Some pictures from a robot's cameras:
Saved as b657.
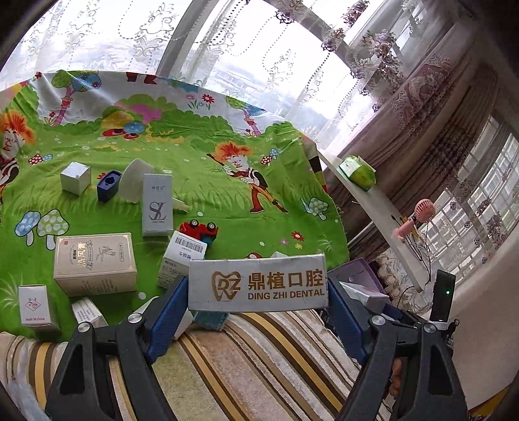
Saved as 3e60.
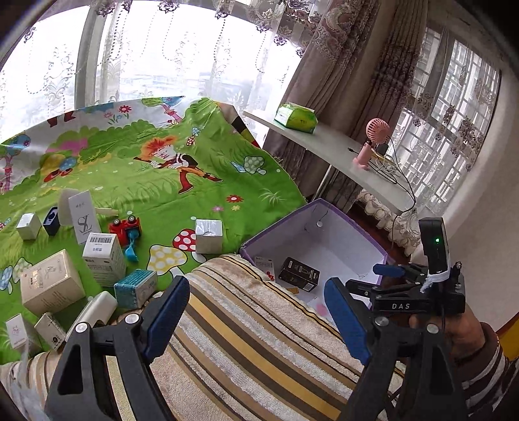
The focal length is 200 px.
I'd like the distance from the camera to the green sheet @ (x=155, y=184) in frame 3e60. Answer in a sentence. I'd say 0.390 m.
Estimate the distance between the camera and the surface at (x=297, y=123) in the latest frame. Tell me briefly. Looks like 0.643 m.
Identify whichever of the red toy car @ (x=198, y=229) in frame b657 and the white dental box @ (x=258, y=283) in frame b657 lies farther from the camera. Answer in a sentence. My answer is the red toy car.
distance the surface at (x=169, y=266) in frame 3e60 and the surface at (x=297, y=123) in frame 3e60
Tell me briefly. 0.631 m or so.
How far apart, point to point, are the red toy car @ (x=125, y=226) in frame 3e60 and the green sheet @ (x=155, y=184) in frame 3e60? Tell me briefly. Just about 0.162 m.
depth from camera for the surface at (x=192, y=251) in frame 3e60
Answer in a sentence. It's 0.301 m away.
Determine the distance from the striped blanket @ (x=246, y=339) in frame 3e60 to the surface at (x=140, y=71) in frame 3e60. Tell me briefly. Roughly 0.787 m in a straight line.
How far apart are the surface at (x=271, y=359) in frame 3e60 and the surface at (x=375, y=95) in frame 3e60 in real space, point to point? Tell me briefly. Just about 1.597 m.
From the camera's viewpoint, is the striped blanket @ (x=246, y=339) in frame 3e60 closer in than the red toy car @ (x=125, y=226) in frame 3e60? Yep
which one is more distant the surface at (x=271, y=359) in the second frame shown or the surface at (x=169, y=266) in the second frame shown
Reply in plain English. The surface at (x=169, y=266) in the second frame shown, I'd say.
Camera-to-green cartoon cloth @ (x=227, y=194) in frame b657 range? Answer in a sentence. The green cartoon cloth @ (x=227, y=194) in frame b657 sits about 0.414 m away.
